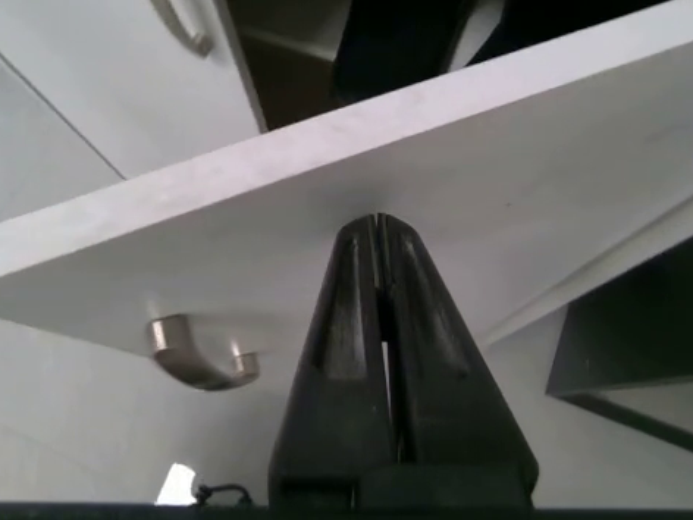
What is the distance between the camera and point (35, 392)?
96.1cm

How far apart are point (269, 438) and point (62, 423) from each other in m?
0.420

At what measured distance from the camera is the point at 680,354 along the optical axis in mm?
525

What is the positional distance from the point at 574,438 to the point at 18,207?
4.106 ft

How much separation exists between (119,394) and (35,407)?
17.7 cm

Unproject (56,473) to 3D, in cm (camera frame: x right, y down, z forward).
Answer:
(-56.4, 41.5, 91.8)

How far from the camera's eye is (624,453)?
2.837ft

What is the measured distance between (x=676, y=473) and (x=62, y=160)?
4.610 ft

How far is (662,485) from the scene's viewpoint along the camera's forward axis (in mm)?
851

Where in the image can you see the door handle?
[201,356]

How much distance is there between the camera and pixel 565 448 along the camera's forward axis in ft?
2.858

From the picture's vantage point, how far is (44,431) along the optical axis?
94.1cm

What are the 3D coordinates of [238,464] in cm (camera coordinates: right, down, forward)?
(-20.5, 38.8, 90.3)

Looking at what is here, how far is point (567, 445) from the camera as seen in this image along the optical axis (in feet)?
2.861

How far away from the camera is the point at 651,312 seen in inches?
24.34
